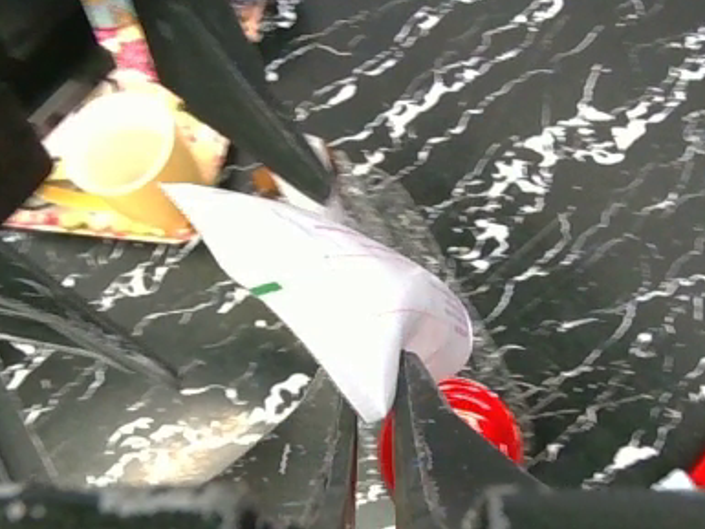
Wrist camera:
Prompt: Which is further into the scene, the surface at [676, 286] or the surface at [357, 77]?
Response: surface at [357, 77]

Prompt: What distance is the surface at [125, 385] from the camera at, in centimetres? Round it. Number only.
Response: 57

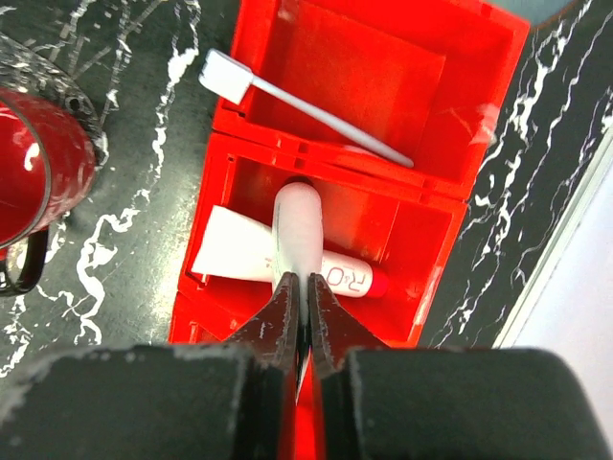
Prompt: Which is further into the scene, the surface at [298, 218] or the surface at [228, 144]?
Response: surface at [228, 144]

Prompt: What distance is the surface at [15, 126] from the camera at, in centimetres? Round it. Number only.
Response: 26

